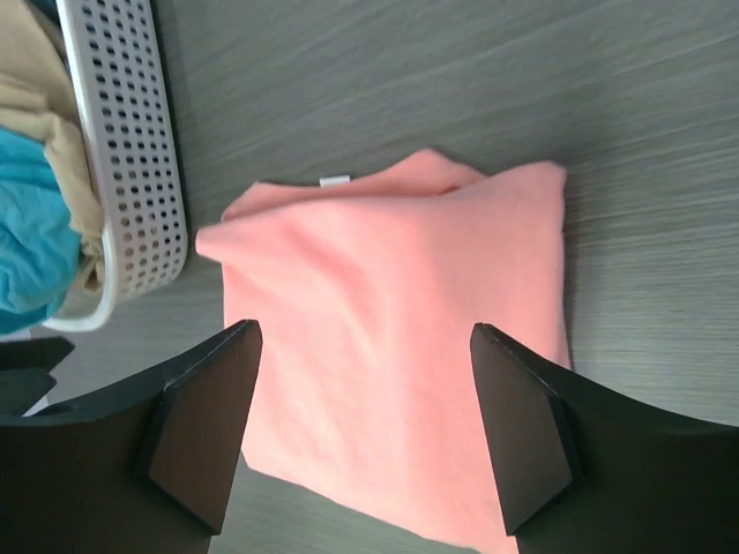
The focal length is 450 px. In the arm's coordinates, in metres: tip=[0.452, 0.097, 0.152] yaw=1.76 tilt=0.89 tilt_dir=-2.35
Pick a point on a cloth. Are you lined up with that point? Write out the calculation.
Cloth: at (367, 277)
Going straight down, the gripper lands at: (477, 284)
Offset right in the picture ≈ -0.071 m
Offset up in the picture ≈ -0.005 m
Picture right, in the arm's axes = (cos(yaw), sin(yaw)) = (cos(1.76), sin(1.76)) = (-0.188, 0.982)
Picture up, in the arm's axes = (-sin(yaw), cos(yaw)) = (-0.982, -0.188)
Move = offset right * picture right + offset up * picture up = -0.071 * (-0.188, 0.982) + (-0.005) * (-0.982, -0.188) = (0.018, -0.069) m
New position = tip + move = (0.452, 0.097) + (0.018, -0.069) = (0.470, 0.028) m
Length of the move = sqrt(0.018^2 + (-0.069)^2) = 0.071 m
Lined up (within 0.02 m)? 0.071 >= 0.02, so no
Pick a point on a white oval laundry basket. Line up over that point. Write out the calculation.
White oval laundry basket: at (117, 72)
Going straight down, the gripper lands at: (477, 284)
Offset right in the picture ≈ -0.276 m
Offset up in the picture ≈ 0.134 m
Picture right, in the arm's axes = (cos(yaw), sin(yaw)) = (cos(1.76), sin(1.76)) = (-0.188, 0.982)
Picture up, in the arm's axes = (-sin(yaw), cos(yaw)) = (-0.982, -0.188)
Move = offset right * picture right + offset up * picture up = -0.276 * (-0.188, 0.982) + 0.134 * (-0.982, -0.188) = (-0.080, -0.296) m
New position = tip + move = (0.452, 0.097) + (-0.080, -0.296) = (0.372, -0.199) m
Length of the move = sqrt((-0.080)^2 + (-0.296)^2) = 0.307 m
Lined up before moving (within 0.02 m)? 0.307 >= 0.02, so no
